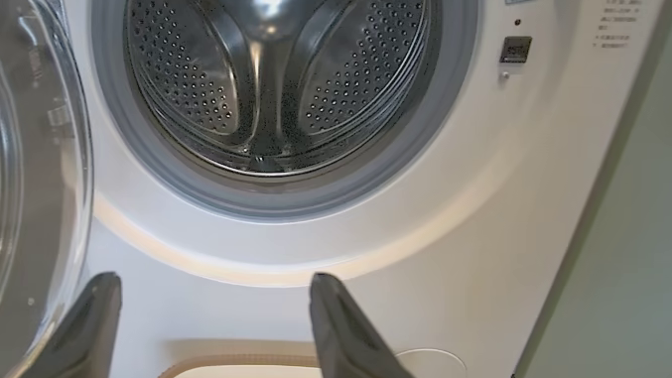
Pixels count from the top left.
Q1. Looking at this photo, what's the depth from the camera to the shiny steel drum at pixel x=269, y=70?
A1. about 46.7 centimeters

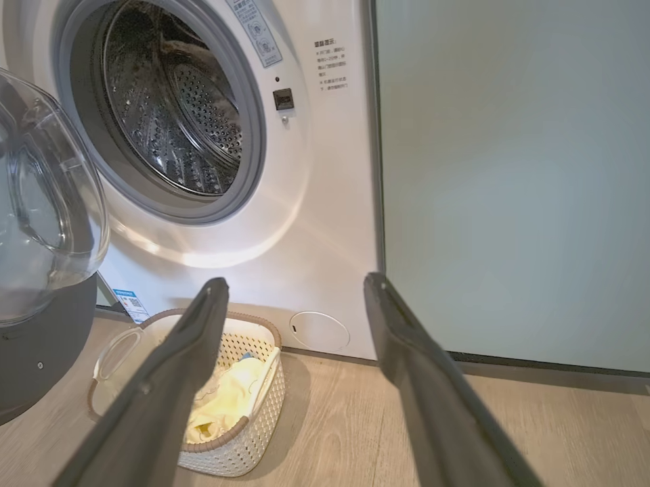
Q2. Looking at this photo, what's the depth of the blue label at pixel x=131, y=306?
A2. about 72.6 centimeters

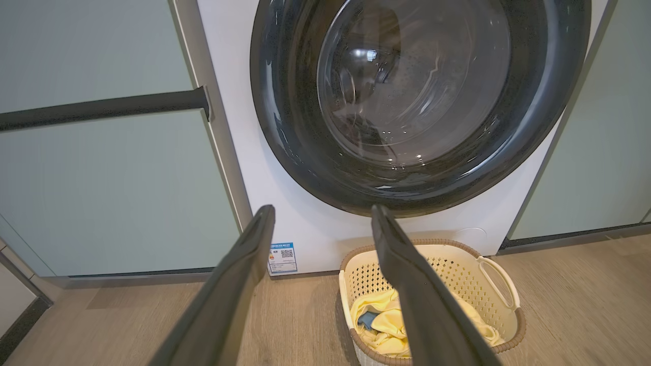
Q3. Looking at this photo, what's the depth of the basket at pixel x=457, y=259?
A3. about 53.4 centimeters

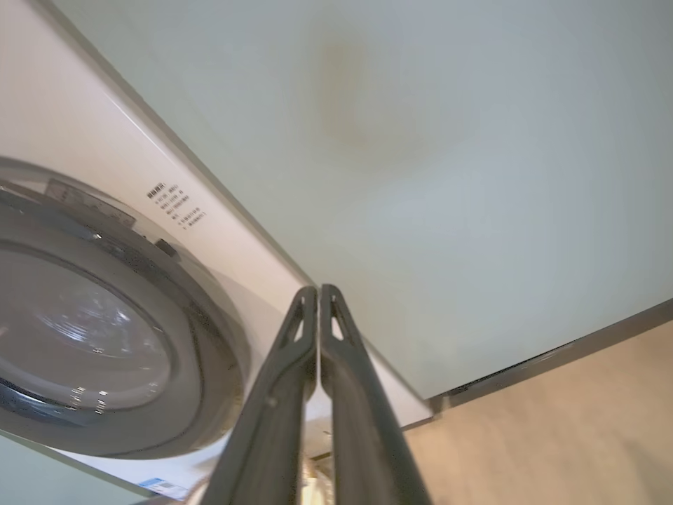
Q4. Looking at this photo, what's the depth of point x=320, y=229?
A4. about 32.9 centimeters

